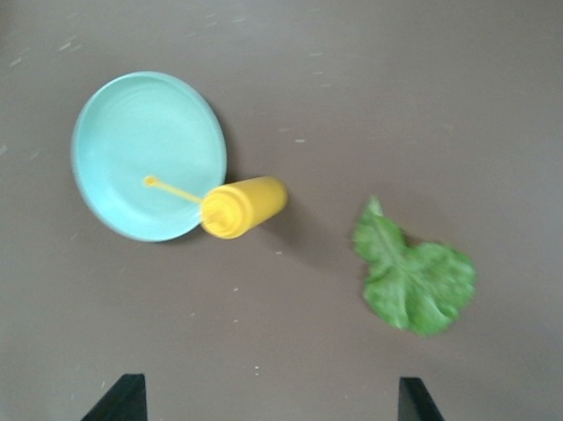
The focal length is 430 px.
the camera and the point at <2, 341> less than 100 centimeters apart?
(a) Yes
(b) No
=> a
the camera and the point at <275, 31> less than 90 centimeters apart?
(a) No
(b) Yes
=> b
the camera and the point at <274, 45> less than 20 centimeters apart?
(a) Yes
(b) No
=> b
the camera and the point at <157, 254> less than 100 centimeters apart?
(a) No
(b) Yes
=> b
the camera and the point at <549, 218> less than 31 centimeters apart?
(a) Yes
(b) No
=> b
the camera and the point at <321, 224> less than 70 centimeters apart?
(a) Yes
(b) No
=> a
